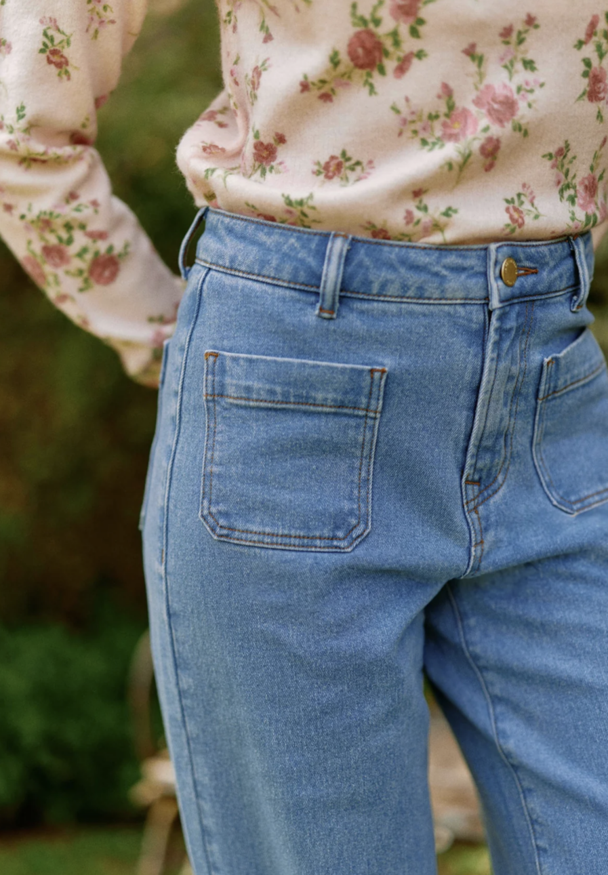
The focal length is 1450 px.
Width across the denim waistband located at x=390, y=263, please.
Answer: roughly 0.037 m
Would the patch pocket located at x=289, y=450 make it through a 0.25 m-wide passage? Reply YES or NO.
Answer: YES
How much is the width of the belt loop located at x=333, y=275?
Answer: roughly 0.013 m
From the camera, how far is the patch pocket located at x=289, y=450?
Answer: roughly 0.947 m
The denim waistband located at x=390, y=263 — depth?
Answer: roughly 0.943 m
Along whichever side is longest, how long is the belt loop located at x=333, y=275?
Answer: roughly 0.056 m
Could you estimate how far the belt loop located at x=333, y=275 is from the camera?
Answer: roughly 0.937 m
